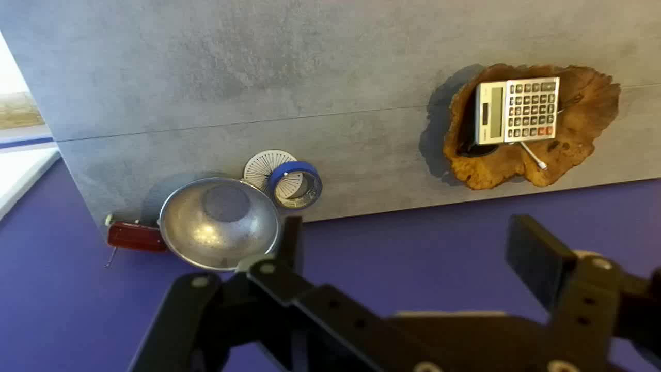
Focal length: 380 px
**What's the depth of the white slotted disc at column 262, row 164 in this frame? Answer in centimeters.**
67.1 centimeters

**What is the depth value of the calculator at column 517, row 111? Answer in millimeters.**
629 millimeters

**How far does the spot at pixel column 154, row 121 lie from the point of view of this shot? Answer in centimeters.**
60.5 centimeters

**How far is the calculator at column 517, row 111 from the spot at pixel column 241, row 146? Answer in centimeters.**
46.6 centimeters

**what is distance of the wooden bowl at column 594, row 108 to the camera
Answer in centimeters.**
68.1 centimeters

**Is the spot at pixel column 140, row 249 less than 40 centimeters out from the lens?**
No

